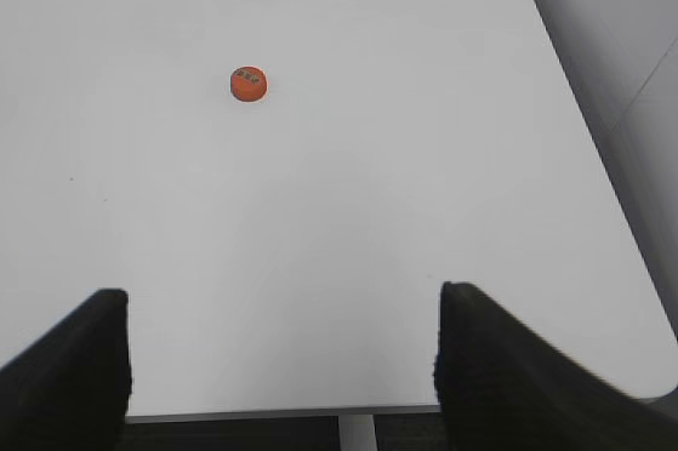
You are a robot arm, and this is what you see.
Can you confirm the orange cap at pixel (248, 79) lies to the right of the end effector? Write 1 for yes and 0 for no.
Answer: 0
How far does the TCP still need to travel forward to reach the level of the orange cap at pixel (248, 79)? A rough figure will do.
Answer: Roughly 37 centimeters
